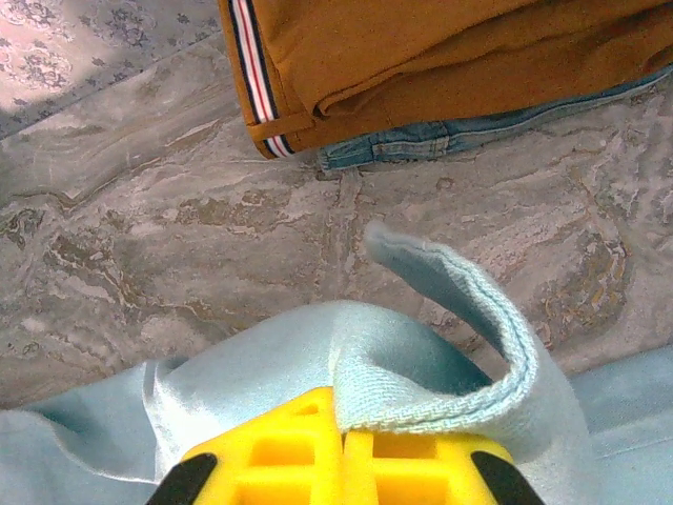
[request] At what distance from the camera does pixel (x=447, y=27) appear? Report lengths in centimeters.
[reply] 26.1 centimeters
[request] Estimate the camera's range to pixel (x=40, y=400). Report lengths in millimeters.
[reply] 373 millimeters
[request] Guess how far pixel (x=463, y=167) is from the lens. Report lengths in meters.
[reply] 0.343 meters
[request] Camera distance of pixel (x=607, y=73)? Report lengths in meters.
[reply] 0.283 meters
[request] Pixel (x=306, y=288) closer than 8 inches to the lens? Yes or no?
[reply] no
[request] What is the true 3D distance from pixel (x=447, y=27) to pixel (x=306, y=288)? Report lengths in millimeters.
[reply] 220 millimeters
